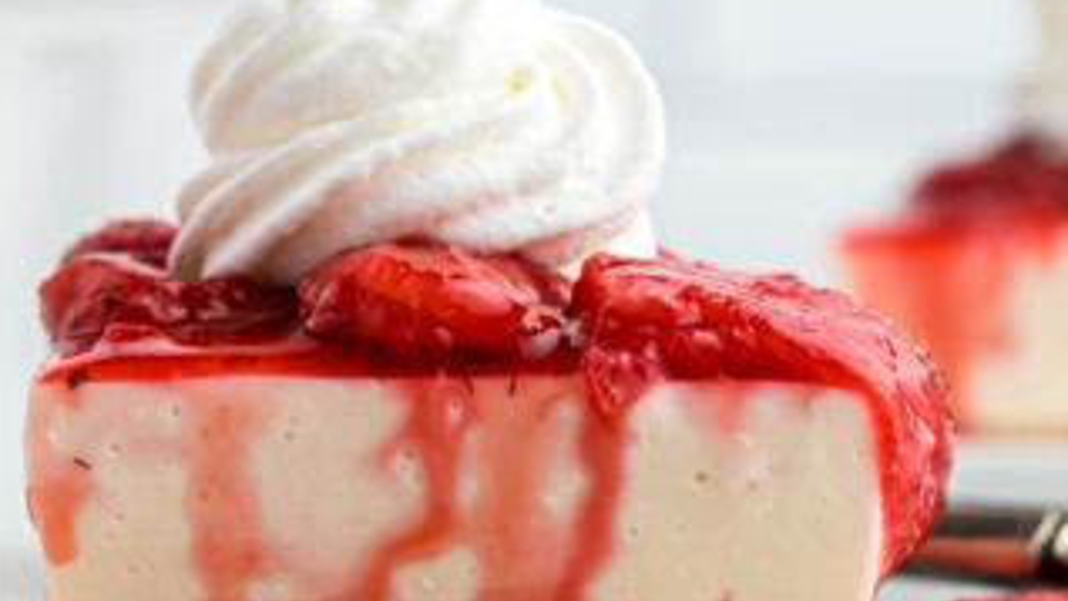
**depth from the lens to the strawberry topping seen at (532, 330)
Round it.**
14 in

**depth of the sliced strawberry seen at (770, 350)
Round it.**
14 in

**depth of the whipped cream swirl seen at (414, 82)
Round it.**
15 in

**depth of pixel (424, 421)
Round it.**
15 in

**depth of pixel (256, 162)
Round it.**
15 in

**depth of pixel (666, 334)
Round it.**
14 in

